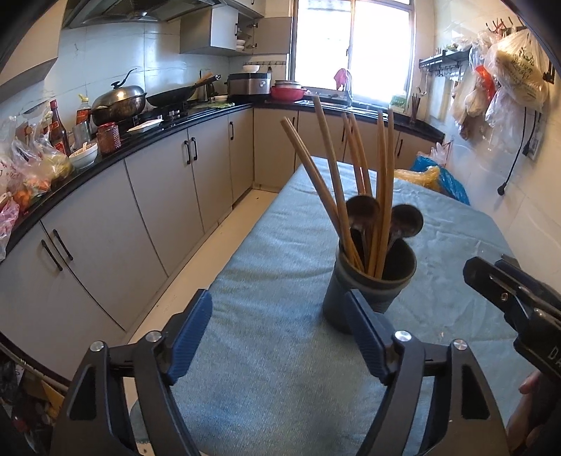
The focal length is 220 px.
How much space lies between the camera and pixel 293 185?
18.78 inches

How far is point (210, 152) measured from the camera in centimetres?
113.7

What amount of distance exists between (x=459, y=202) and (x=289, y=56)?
6.351 feet

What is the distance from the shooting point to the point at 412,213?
18.1 centimetres

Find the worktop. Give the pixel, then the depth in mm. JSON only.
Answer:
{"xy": [267, 368], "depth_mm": 189}

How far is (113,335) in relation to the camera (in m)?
0.671

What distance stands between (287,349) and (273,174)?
1684 mm

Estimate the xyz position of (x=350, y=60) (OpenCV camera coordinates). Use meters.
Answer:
(0.660, -1.600, 1.415)

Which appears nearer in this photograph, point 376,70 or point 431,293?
point 431,293

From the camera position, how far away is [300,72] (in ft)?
5.491

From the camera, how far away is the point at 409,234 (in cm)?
19.2

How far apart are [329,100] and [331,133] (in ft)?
1.823

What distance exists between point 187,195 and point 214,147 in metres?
0.334

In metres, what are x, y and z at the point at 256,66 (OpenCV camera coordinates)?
(-0.170, -1.263, 1.255)

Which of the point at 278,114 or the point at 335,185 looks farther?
the point at 278,114

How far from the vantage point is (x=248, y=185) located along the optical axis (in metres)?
1.808

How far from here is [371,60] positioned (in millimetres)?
1356

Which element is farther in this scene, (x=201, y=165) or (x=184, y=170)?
(x=201, y=165)

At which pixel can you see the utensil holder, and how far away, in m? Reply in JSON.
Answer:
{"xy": [368, 291], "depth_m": 0.170}
